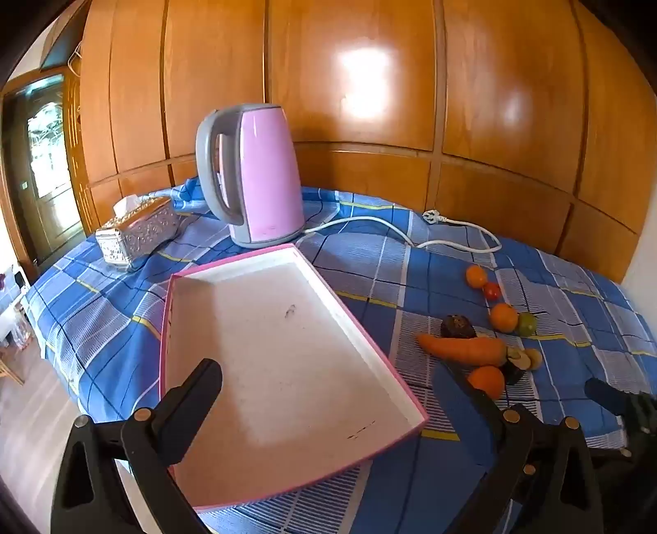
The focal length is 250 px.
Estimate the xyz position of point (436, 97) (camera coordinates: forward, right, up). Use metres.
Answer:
(0.368, 0.224, 0.384)

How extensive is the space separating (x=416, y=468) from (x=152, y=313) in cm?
33.4

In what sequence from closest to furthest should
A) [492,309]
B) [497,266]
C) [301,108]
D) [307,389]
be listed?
[307,389] → [492,309] → [497,266] → [301,108]

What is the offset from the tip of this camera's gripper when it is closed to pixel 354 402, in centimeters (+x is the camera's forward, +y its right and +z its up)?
(6.5, 2.4, -6.3)

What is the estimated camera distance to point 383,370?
7.85 inches

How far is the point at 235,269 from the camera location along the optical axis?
1.128 ft

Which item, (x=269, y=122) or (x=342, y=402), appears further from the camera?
(x=269, y=122)

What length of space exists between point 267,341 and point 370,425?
13.3 centimetres

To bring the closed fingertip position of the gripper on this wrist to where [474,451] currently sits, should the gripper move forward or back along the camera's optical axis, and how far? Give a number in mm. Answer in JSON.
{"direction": "back", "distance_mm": 70}

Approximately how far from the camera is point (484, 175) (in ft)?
1.41

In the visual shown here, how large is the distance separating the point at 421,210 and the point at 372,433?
48.9 centimetres

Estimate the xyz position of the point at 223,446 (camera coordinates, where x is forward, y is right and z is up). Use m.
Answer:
(0.158, -0.081, -0.126)

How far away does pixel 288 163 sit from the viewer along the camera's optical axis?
0.37 m

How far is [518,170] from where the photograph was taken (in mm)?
390

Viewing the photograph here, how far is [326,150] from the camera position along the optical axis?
1.658 ft

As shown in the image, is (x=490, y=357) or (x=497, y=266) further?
(x=497, y=266)

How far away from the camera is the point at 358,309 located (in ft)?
0.96

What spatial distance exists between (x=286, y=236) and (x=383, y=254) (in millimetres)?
165

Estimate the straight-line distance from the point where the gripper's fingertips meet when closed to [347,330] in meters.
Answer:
0.12

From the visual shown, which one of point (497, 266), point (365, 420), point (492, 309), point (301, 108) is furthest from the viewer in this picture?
point (301, 108)

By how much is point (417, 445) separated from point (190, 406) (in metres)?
0.17

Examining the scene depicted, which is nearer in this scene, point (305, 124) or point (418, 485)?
point (418, 485)

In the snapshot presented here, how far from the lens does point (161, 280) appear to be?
34.0 cm

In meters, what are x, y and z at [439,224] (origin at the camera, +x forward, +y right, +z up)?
(0.501, 0.247, 0.136)

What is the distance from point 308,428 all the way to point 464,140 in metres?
0.56

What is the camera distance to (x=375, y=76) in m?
0.38

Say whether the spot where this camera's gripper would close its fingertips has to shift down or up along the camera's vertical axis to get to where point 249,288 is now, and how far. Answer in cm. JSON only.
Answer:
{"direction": "up", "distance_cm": 3.2}
